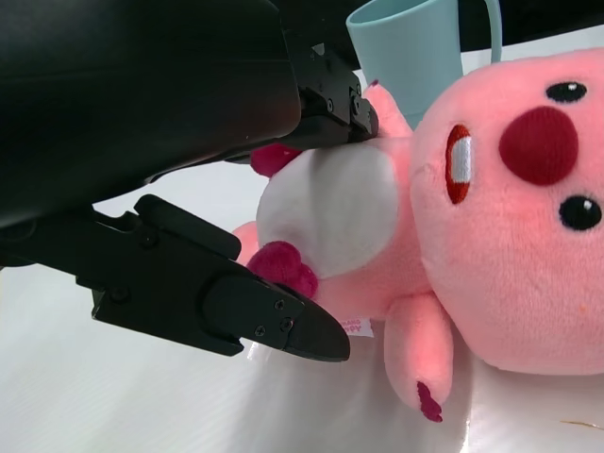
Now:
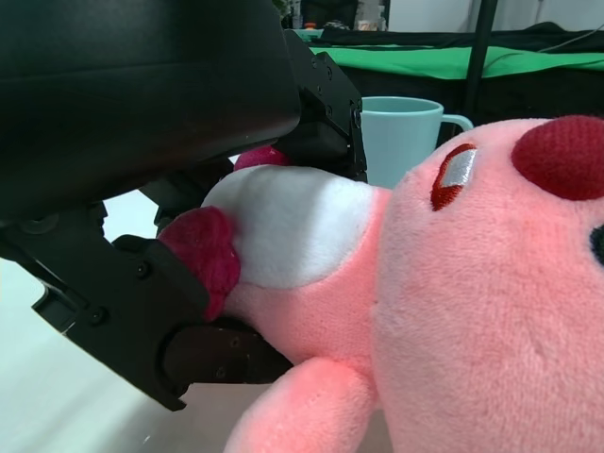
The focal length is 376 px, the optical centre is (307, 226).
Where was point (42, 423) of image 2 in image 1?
[193, 363]
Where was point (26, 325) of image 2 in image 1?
hidden
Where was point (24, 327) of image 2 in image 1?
hidden
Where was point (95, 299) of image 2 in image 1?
on the gripper
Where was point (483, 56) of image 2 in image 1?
out of view
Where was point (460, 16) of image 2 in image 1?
out of view
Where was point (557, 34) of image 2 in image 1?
out of view
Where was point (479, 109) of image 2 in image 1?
out of view
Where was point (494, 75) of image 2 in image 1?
out of view
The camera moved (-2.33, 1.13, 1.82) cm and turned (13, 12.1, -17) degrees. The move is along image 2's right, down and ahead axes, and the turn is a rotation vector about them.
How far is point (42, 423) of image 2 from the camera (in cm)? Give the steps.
Match in image 1: (193, 363)
Lens distortion: small
Corrected for the turn = (193, 363) rotated by (-13, -12.1, 17) degrees = (20, 428)
Parallax in x = 20 - 42 = -22 px
Pixels from centre = 20 - 307 = -287 px
Depth = (focal length * move right - pixels from centre * move ahead) / parallax = (376 * (-2.33) - (-287) * 1.82) / (-22) = (-876.08 - (-522.34)) / (-22) = -353.74 / (-22) = 16.1 cm
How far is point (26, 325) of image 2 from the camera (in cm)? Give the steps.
Match in image 1: hidden, so can't triangulate
Depth by eye: about 21.3 cm
